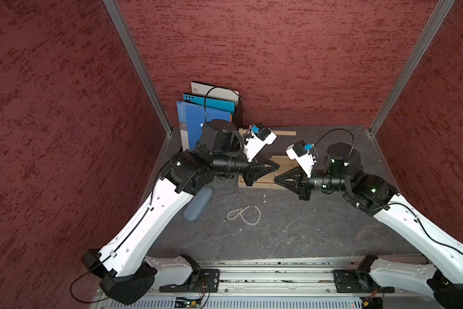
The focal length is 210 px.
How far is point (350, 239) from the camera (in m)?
0.85
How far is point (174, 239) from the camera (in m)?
0.85
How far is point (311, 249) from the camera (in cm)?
82.6
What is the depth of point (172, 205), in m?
0.41
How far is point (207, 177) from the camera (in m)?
0.45
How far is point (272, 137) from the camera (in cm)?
51.3
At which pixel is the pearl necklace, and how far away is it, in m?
(251, 215), 0.912 m
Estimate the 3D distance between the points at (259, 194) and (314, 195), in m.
0.25
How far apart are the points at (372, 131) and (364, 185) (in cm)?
88.8
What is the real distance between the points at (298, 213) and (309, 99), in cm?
57.5
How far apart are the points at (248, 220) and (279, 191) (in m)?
0.19
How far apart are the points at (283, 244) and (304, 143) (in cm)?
48.5
